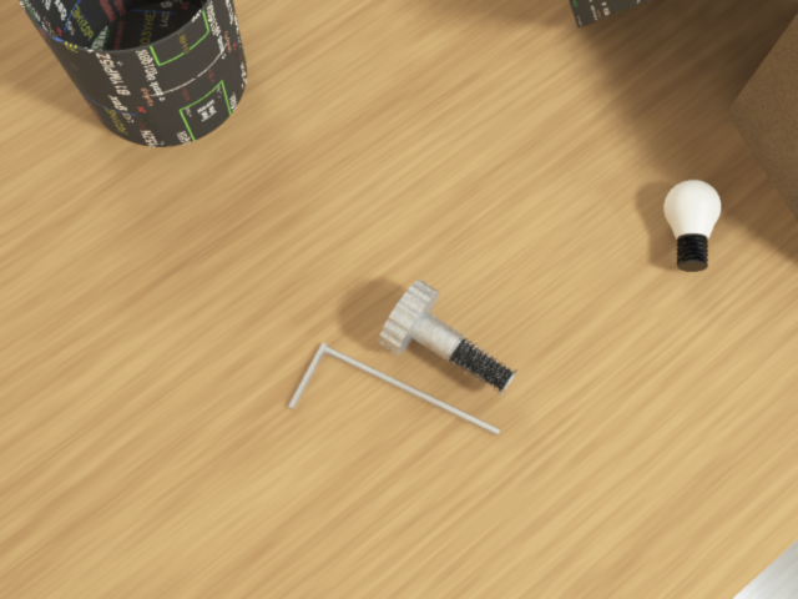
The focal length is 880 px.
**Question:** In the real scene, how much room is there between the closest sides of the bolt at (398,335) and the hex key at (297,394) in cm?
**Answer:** 0.9

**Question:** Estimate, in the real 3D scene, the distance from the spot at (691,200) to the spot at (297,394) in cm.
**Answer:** 16.9

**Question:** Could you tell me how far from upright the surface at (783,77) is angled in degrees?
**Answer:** 0

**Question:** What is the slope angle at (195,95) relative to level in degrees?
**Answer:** 88

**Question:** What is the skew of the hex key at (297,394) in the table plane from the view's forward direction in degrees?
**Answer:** 67

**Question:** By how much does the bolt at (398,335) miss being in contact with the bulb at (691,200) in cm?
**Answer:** 7.8

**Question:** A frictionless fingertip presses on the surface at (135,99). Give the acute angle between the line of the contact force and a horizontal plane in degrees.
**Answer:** 2

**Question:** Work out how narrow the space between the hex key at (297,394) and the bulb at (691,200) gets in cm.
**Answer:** 9.4

